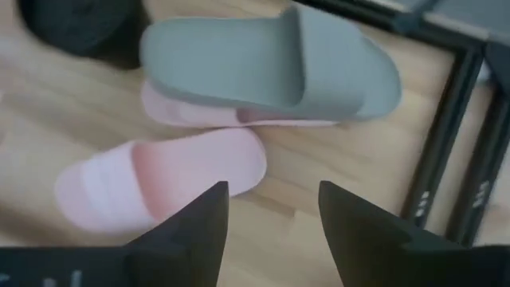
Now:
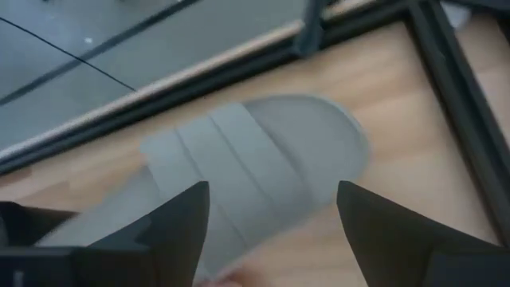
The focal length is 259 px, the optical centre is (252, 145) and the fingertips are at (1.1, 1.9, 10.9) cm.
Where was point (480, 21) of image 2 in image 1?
[488, 86]
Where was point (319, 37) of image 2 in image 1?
[411, 27]
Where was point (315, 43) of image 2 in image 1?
[406, 29]
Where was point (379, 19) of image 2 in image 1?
[447, 43]
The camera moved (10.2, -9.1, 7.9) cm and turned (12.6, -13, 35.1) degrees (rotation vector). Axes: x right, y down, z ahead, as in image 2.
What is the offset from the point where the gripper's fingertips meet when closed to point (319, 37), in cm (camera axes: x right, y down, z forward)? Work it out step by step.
In image 1: (411, 27)
Lens distortion: small
Without the rotation = (411, 27) rotated by (-12.6, 13, -35.1) degrees = (387, -10)
Parallax in x = 387 - 319 = 68 px
Pixels from centre = 387 - 252 = 135 px
Depth = (focal length · move right - pixels from centre · move ahead) / parallax = (259 · 10.2 - 135 · 7.9) / 68 = (2641.8 - 1066.5) / 68 = 1575.3 / 68 = 23.2 cm
Right of the camera = (x - centre x) · depth / focal length = (319 - 252) · 23.2 / 259 = 6.0 cm
Down from the camera = (y - centre y) · depth / focal length = (37 - 145) · 23.2 / 259 = -9.7 cm
From the fingertips = (right, down, depth) - fingertips = (6.0, -9.7, 23.2) - (1.1, 1.9, 10.9) = (4.9, -11.6, 12.3) cm
Between the fingers? no
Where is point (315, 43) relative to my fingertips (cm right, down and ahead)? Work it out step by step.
In image 1: (406, 29)
Lens distortion: small
Without the rotation = (406, 29) rotated by (-12.6, 13, -35.1) degrees = (384, -5)
Parallax in x = 384 - 315 = 69 px
Pixels from centre = 384 - 252 = 132 px
Depth = (focal length · move right - pixels from centre · move ahead) / parallax = (259 · 10.2 - 132 · 7.9) / 69 = (2641.8 - 1042.8) / 69 = 1599 / 69 = 23.2 cm
Right of the camera = (x - centre x) · depth / focal length = (315 - 252) · 23.2 / 259 = 5.6 cm
Down from the camera = (y - centre y) · depth / focal length = (43 - 145) · 23.2 / 259 = -9.1 cm
From the fingertips = (right, down, depth) - fingertips = (5.6, -9.1, 23.2) - (1.1, 1.9, 10.9) = (4.5, -11.0, 12.3) cm
Between the fingers? no
